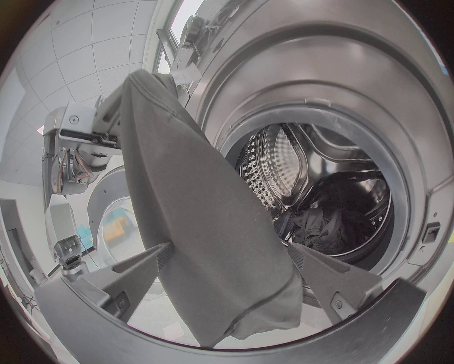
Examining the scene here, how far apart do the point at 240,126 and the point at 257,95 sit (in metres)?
0.04

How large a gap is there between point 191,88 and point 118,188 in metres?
0.32

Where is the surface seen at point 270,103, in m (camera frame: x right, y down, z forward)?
(0.044, -0.080, 0.109)

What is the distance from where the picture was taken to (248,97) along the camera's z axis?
0.12 m

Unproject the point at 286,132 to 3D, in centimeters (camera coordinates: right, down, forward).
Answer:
(20.0, -16.9, 37.4)

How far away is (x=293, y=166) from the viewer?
406 mm

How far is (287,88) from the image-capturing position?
0.09 meters

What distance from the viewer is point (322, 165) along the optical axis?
30.5 cm

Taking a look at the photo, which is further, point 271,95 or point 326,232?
point 326,232

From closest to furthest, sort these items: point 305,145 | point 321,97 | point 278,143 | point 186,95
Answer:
1. point 321,97
2. point 186,95
3. point 305,145
4. point 278,143

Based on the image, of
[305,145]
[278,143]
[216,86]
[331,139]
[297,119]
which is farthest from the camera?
[278,143]

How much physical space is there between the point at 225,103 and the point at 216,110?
2.2 centimetres

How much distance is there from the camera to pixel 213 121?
185 mm

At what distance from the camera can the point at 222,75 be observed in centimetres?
12.5

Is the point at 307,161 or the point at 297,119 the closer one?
the point at 297,119

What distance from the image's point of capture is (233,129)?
16.0 centimetres

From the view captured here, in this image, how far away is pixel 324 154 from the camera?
0.29 m

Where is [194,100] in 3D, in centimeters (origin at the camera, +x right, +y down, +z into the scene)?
(-5.7, -14.1, 18.4)

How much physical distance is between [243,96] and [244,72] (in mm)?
28

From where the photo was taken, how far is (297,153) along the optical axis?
366 millimetres

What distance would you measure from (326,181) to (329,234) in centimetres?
18.3

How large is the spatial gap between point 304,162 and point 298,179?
7.2 cm

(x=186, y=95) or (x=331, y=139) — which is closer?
(x=186, y=95)
